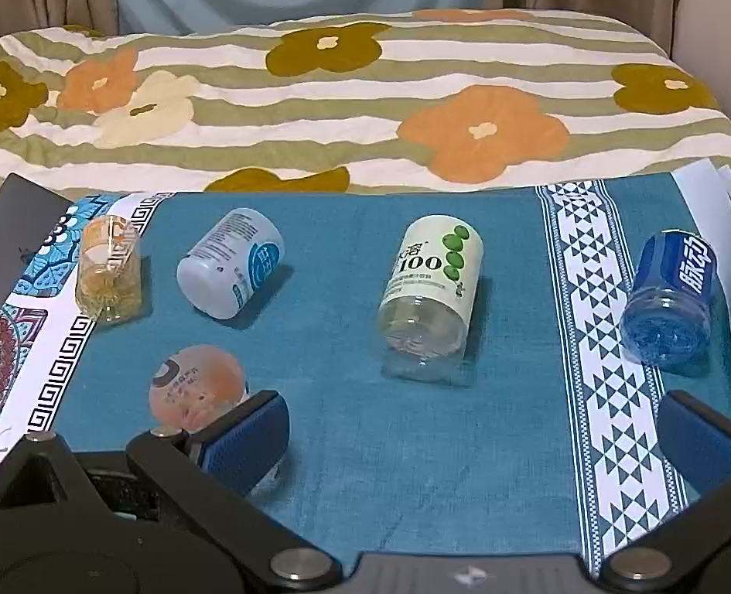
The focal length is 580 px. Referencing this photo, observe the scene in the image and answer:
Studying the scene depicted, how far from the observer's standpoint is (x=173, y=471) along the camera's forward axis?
81mm

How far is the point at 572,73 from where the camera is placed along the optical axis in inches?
38.46

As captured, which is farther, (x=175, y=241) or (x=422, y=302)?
(x=175, y=241)

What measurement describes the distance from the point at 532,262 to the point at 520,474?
0.605ft

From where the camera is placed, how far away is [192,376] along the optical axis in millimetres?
311

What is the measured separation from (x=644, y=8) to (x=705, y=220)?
1.08 meters

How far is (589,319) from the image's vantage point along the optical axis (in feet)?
1.30

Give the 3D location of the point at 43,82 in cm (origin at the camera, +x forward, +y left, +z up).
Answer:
(127.9, 87.6, 53.7)

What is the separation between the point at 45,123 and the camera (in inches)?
46.23

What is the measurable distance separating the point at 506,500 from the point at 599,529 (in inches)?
2.27

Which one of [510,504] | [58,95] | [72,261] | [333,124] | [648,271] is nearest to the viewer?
[510,504]

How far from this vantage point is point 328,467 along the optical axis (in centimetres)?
35.2

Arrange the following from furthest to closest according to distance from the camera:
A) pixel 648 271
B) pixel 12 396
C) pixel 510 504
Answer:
pixel 12 396, pixel 648 271, pixel 510 504

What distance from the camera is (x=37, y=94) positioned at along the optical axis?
1239mm

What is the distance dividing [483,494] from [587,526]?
0.212ft

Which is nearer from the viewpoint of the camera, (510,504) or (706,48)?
(510,504)

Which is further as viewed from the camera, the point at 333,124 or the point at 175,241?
the point at 333,124

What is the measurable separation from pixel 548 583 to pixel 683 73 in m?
1.13

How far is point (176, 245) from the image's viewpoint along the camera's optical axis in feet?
1.72

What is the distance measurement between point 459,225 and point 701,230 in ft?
0.70

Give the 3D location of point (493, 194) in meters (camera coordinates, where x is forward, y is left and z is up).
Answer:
(0.518, -0.118, 0.095)

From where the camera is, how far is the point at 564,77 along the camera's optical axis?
3.182ft

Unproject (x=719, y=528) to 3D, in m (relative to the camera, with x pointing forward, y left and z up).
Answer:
(0.057, -0.042, -0.030)
